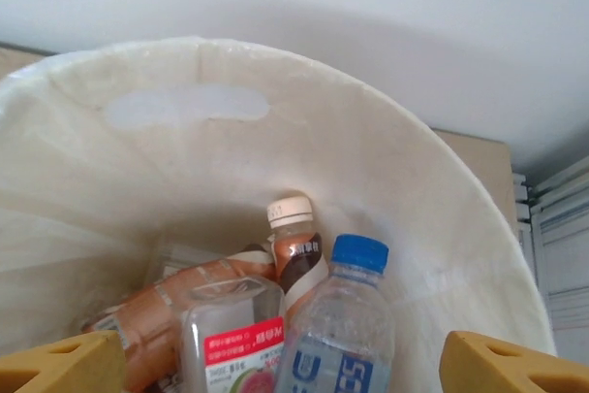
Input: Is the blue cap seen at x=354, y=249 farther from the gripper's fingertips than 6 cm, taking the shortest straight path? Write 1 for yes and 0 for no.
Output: 1
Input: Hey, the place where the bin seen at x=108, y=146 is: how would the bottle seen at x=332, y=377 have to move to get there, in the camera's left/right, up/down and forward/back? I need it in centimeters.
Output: Left: 12.2 cm, up: 11.9 cm, forward: 2.3 cm.
